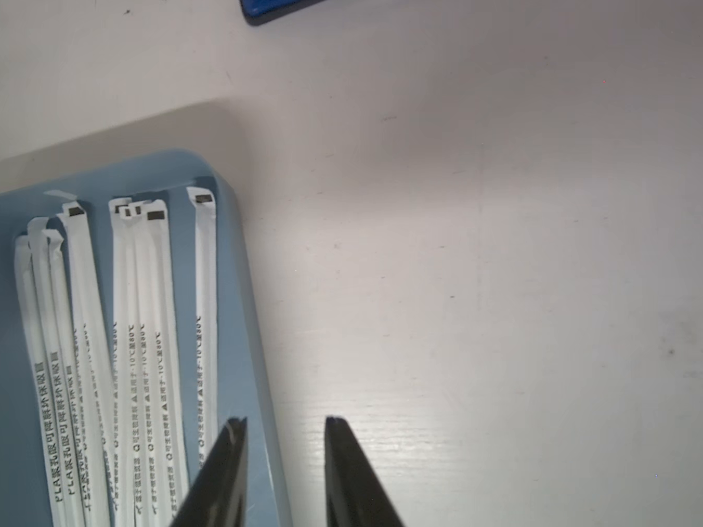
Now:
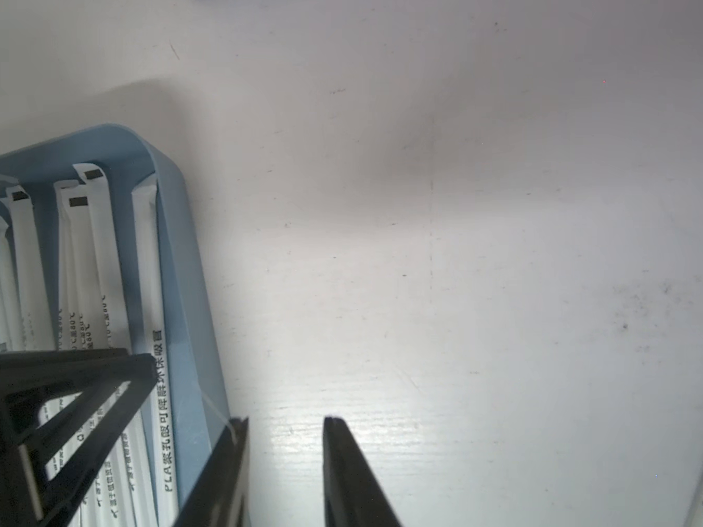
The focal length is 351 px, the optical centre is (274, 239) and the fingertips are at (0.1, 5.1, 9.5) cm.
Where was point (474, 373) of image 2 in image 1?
[520, 393]
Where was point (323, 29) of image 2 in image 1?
[377, 59]
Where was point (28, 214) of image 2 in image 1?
[84, 229]
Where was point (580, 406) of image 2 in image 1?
[625, 429]
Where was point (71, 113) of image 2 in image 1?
[129, 134]
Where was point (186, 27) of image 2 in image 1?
[244, 53]
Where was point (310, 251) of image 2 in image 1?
[359, 270]
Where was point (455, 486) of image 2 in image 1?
[498, 504]
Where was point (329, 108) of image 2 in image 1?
[379, 133]
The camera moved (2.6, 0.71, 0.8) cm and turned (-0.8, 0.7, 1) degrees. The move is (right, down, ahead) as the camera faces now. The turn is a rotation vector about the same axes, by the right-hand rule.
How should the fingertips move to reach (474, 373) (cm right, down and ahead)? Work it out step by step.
Match in image 1: (520, 393)
Lens distortion: small
With the camera's turn undone = (520, 393) rotated by (0.8, -0.7, -1) degrees = (515, 382)
Shift in x = 515 − 474 = 41 px
Pixels from centre = 515 − 274 = 241 px
Depth = (focal length × move right − pixels from centre × move ahead) / shift = (351 × 2.6 − 241 × 0.8) / 41 = (912.6 − 192.8) / 41 = 719.8 / 41 = 17.6 cm
Right of the camera ≈ 10.0 cm
Down from the camera ≈ 6.3 cm
From the fingertips = (right, down, depth) − fingertips = (10.0, 6.3, 17.6) − (0.1, 5.1, 9.5) = (9.9, 1.2, 8.1) cm
Would the fingertips close on that exact spot? no
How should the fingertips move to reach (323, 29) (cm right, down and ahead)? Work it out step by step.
Match in image 1: (377, 59)
Lens distortion: small
With the camera's turn undone = (377, 59) rotated by (0.8, -0.7, -1) degrees = (370, 52)
Shift in x = 370 − 323 = 47 px
Pixels from centre = 370 − 274 = 96 px
Depth = (focal length × move right − pixels from centre × move ahead) / shift = (351 × 2.6 − 96 × 0.8) / 47 = (912.6 − 76.8) / 47 = 835.8 / 47 = 17.8 cm
Right of the camera ≈ 2.5 cm
Down from the camera ≈ -9.9 cm
From the fingertips = (right, down, depth) − fingertips = (2.5, -9.9, 17.8) − (0.1, 5.1, 9.5) = (2.4, -15.0, 8.3) cm
Would the fingertips close on that exact spot? no
